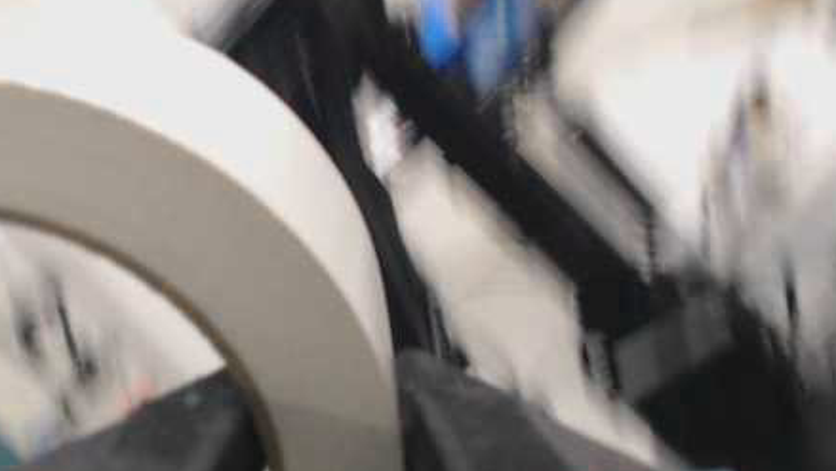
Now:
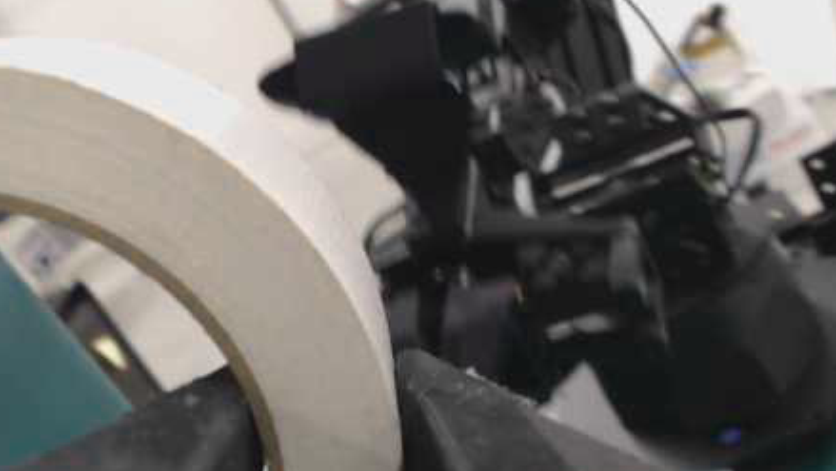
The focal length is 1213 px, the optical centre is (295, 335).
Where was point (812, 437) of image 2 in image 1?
out of view
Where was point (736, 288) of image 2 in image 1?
[817, 421]
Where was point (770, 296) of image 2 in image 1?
out of view
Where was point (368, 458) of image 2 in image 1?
moved
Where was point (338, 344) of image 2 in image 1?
moved
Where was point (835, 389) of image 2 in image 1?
out of view
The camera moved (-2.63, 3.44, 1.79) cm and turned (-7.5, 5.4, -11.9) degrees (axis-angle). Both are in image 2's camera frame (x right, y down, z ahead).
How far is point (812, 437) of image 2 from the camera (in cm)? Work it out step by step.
Same point in image 1: out of view, so can't triangulate
Depth by eye ≈ 63.2 cm
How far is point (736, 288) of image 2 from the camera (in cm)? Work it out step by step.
Same point in image 1: (817, 421)
Lens distortion: small
With the camera's turn undone = (817, 421) rotated by (7.5, -5.4, 11.9) degrees = (673, 353)
Shift in y = 353 − 288 = 65 px
Pixels from centre = 353 − 335 = 18 px
Depth = (focal length × move down − pixels from centre × move ahead) / shift = (1213 × 3.44 − 18 × 1.79) / 65 = (4172.72 − 32.22) / 65 = 4140.5 / 65 = 63.7 cm
